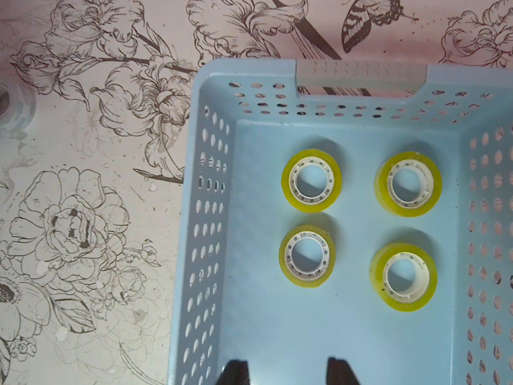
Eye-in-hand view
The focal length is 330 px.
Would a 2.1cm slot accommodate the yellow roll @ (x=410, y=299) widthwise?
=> No.
